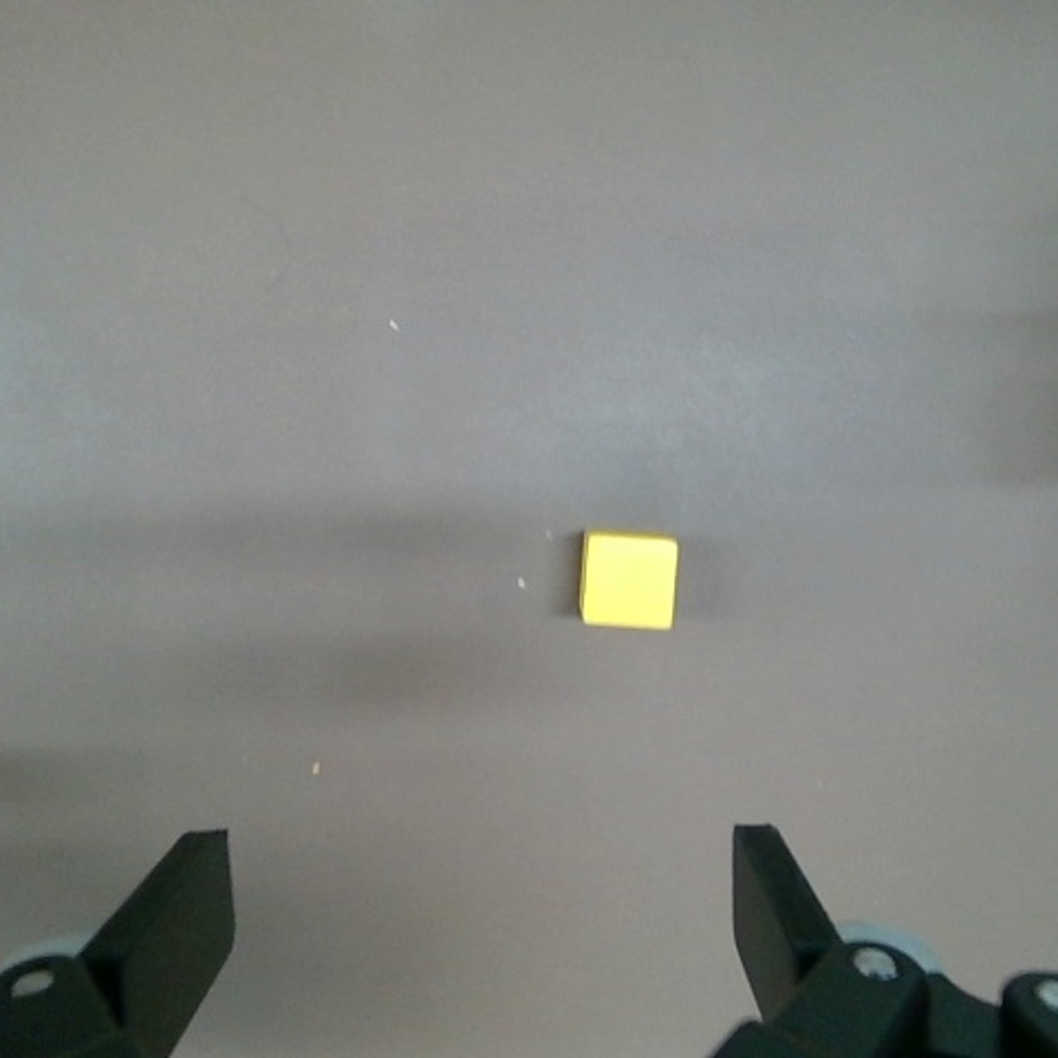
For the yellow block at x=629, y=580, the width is 2.0 inches.
